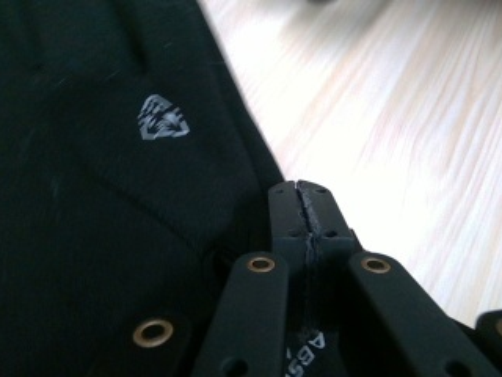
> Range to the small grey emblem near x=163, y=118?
107 millimeters from the camera.
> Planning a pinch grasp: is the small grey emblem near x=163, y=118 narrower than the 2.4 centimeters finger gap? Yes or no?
yes
